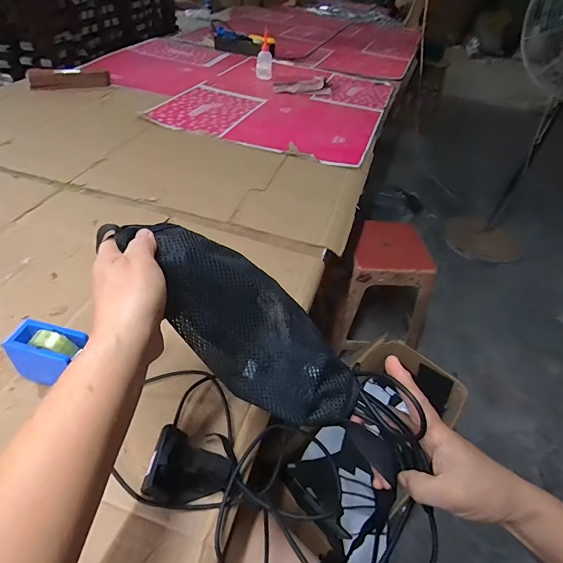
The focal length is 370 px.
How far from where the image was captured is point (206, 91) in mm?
1369

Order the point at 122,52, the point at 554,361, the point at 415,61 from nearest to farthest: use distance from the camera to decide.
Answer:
the point at 554,361 < the point at 122,52 < the point at 415,61

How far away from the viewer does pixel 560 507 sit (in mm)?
315

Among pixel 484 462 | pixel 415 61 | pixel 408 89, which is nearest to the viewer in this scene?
pixel 484 462

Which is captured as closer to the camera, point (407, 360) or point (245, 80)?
point (407, 360)

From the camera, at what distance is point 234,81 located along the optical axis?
149.0cm

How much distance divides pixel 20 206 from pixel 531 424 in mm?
1618

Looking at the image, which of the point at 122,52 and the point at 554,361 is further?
the point at 122,52

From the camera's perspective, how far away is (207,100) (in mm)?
1304

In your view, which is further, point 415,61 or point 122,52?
point 415,61

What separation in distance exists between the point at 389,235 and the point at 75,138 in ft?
3.18

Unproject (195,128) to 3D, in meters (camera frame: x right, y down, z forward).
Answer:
(-0.260, -0.465, 1.118)

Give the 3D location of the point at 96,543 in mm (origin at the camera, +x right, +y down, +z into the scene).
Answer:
(-184, 261, 367)

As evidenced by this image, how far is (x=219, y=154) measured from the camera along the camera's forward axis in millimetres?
989

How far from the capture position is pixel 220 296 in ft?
1.15

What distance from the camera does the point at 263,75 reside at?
1.53 metres

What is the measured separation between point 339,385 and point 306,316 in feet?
0.27

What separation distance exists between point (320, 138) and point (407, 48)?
1383mm

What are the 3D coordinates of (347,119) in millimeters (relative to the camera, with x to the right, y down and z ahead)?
(225, -549, 1249)

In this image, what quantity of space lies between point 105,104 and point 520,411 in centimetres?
172.7

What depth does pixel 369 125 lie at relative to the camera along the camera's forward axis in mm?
1239

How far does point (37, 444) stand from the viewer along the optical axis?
19.8cm

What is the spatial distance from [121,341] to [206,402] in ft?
0.90
